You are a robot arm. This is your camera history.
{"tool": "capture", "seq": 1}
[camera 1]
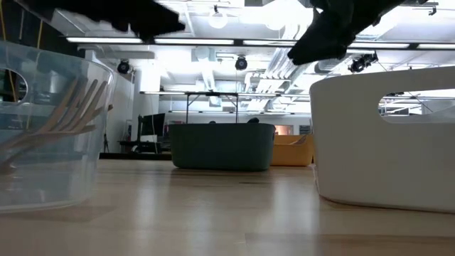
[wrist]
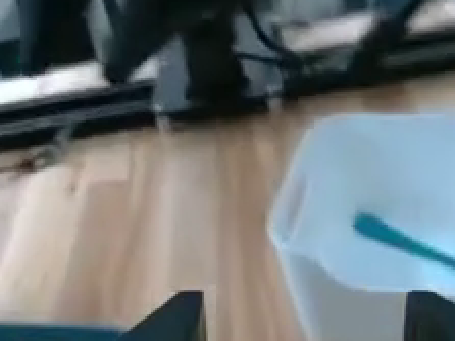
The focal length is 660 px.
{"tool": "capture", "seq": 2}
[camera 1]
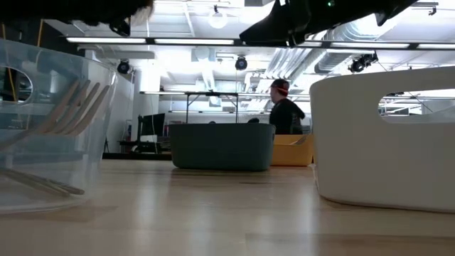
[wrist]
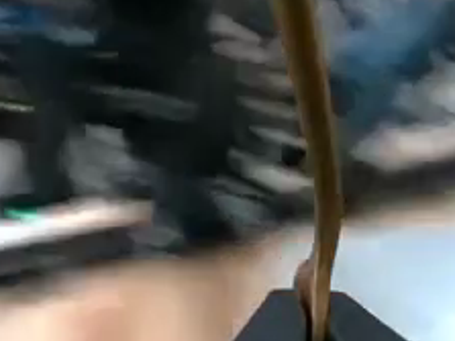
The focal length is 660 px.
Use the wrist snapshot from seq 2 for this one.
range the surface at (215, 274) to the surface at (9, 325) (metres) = 0.205
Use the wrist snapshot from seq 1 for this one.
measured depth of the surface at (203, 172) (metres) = 0.568
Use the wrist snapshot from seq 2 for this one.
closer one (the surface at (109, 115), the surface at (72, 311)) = surface at (109, 115)
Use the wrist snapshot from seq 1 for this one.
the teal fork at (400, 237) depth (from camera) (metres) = 0.438
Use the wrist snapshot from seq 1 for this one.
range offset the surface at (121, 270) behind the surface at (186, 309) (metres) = 0.382
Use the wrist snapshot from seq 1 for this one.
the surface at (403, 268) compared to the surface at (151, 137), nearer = surface at (403, 268)
